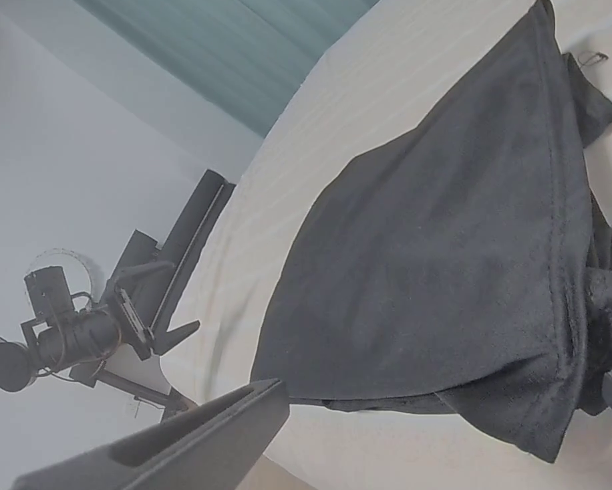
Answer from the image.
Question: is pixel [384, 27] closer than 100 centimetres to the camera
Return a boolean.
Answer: true

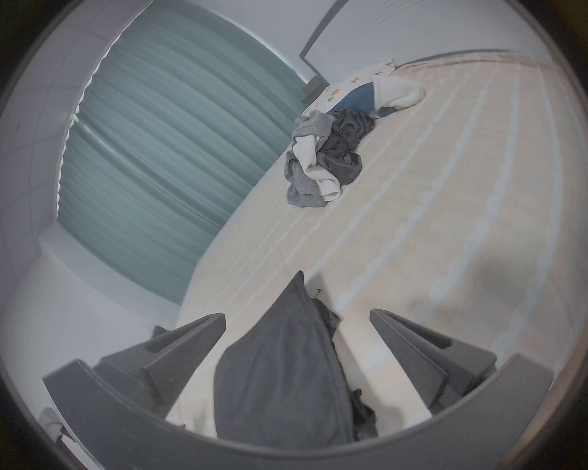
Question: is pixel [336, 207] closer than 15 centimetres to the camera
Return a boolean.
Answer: false

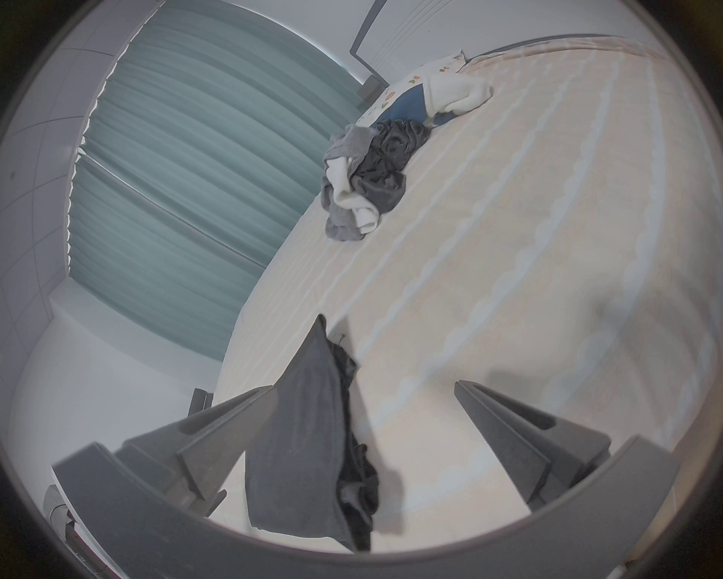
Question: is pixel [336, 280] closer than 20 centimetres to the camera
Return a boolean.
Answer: false

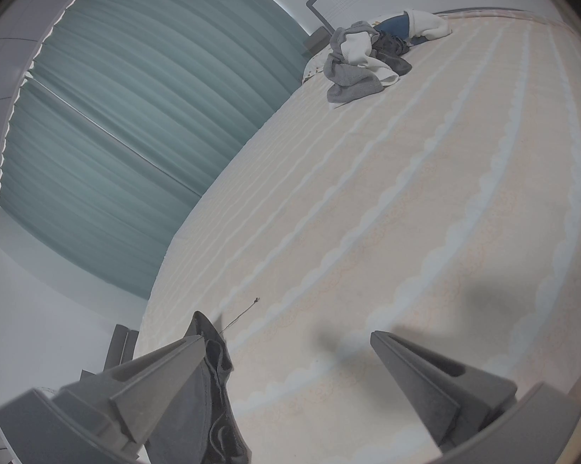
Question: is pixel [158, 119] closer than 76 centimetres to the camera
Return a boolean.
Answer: false

